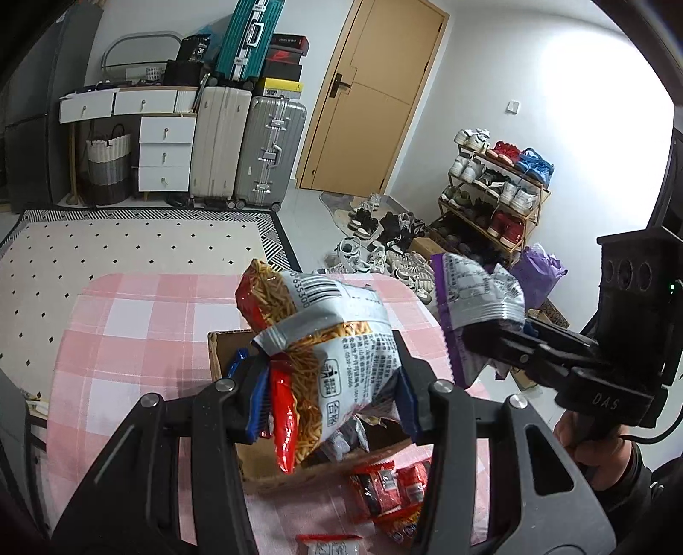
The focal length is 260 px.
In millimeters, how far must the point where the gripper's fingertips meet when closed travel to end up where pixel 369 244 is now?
1733

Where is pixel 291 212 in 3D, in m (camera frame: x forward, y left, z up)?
(2.011, 0.328, 0.446)

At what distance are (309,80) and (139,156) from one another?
1.564 metres

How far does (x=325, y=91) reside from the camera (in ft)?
6.675

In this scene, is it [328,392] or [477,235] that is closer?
[328,392]

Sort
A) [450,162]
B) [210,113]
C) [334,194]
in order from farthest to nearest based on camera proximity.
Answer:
[334,194]
[450,162]
[210,113]

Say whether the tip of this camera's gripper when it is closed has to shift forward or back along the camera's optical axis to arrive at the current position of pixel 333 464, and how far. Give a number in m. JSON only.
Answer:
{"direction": "forward", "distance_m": 0.069}

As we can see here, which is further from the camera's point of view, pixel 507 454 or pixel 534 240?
pixel 534 240

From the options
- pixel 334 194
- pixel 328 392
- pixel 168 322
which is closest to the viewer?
pixel 328 392

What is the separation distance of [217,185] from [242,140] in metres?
0.361

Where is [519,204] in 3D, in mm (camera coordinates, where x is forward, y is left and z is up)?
(1346, -1195, 419)

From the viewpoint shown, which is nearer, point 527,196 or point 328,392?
point 328,392

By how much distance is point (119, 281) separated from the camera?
1.302 feet

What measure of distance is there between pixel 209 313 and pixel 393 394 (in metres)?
0.412

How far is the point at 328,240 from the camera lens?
1810 millimetres

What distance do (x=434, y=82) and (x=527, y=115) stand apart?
1.322m

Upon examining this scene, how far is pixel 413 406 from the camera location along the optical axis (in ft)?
0.241

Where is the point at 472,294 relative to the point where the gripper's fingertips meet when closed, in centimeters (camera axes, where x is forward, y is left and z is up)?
(1.5, -8.5, 1.9)

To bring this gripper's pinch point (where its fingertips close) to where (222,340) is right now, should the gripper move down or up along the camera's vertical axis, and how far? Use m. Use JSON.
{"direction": "down", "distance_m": 0.047}

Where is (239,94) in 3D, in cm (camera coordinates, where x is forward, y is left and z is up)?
(129.6, 58.4, 108.6)

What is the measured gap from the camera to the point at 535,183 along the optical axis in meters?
1.250

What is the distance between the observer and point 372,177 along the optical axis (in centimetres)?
286.7

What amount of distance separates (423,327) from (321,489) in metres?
0.416

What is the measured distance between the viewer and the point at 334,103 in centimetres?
214.5

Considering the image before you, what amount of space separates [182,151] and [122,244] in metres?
0.709

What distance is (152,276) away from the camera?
1.454 feet

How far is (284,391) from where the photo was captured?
88mm
